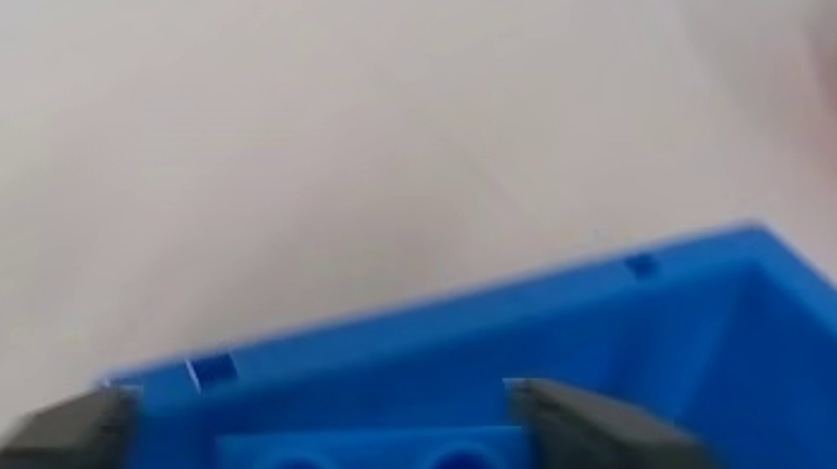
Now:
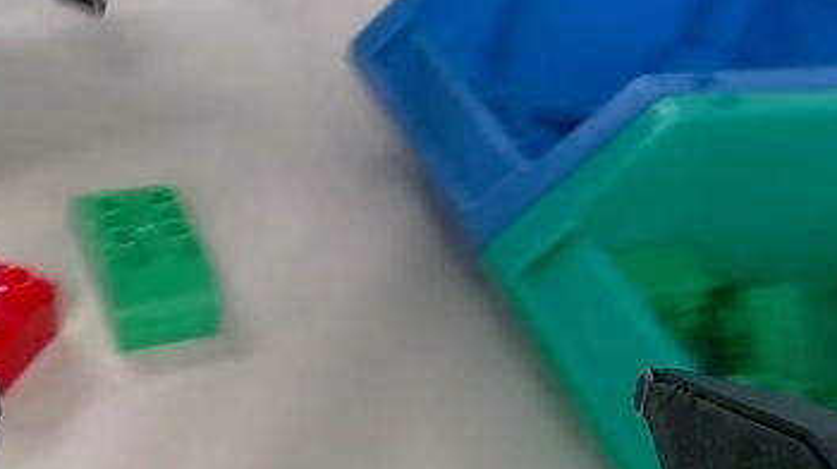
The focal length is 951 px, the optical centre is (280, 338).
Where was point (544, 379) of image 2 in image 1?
out of view
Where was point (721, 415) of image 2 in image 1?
on the gripper
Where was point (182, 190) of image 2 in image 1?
out of view
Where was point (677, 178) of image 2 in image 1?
out of view
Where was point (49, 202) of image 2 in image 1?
out of view
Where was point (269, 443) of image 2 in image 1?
out of view
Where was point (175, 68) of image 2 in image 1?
out of view
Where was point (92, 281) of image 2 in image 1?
out of view
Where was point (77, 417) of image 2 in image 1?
out of view
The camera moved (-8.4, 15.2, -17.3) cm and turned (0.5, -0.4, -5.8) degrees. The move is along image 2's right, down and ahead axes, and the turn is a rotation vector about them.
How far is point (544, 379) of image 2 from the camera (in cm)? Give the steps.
Match in image 1: out of view, so can't triangulate
Depth by eye ≈ 26.9 cm
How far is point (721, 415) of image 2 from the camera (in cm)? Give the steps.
Match in image 1: it moves with the camera, so can't triangulate
Depth by eye ≈ 8.8 cm
